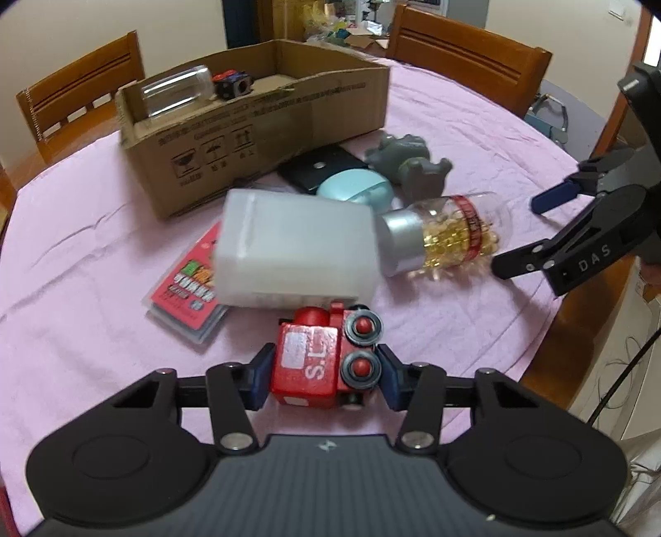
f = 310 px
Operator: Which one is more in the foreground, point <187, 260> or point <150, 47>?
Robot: point <187, 260>
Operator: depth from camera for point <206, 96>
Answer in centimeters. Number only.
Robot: 33.5
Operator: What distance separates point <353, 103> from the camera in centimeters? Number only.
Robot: 25.4
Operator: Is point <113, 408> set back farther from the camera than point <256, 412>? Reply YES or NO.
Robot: NO.
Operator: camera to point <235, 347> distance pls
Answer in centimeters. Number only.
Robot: 16.7
